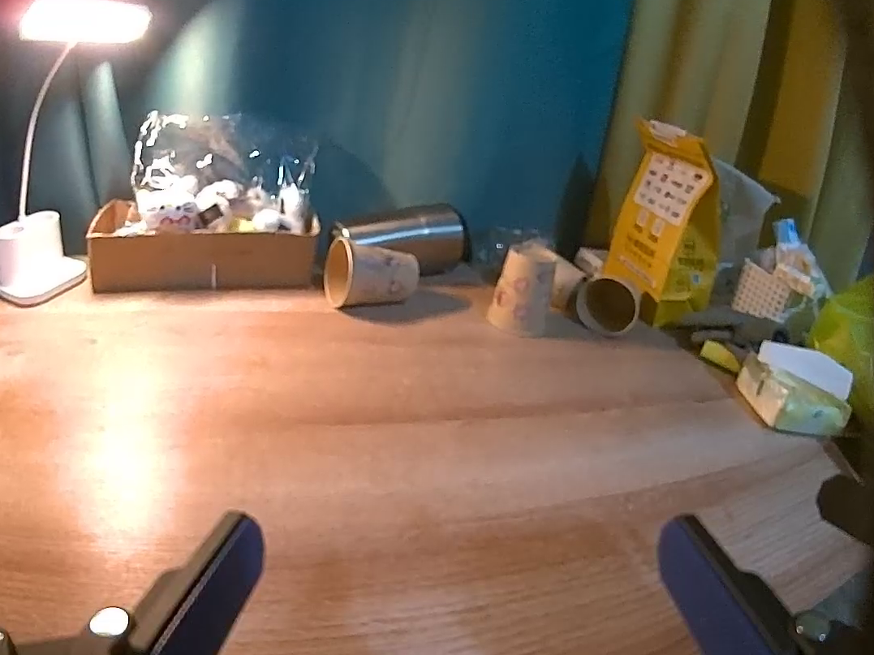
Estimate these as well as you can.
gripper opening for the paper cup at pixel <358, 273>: 0.06 m
